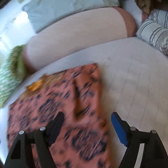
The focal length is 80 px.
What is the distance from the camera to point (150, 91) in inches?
5.79

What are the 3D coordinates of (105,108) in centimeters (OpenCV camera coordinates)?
(4.8, 5.6, 17.0)

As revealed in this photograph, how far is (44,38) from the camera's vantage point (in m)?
0.350

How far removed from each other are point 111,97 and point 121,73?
0.083 meters

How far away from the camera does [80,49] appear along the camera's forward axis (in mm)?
402

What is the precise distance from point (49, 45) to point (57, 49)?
0.055 metres

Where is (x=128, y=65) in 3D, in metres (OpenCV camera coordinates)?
(0.144, -0.064, 0.226)

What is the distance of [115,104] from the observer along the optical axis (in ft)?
0.548

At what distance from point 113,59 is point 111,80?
0.334ft

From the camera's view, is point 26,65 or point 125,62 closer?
point 125,62

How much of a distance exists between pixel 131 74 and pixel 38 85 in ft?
1.123

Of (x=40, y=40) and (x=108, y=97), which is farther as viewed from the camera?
(x=40, y=40)

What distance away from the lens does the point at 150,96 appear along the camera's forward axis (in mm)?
140

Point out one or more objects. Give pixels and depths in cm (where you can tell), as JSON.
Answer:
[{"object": "long pink bolster", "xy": [80, 35]}, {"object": "sheet", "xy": [143, 80], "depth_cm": 17.4}]

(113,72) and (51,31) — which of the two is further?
(51,31)

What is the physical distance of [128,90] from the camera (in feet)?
0.570

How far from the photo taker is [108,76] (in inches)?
8.77

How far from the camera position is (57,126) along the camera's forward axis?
0.081 metres
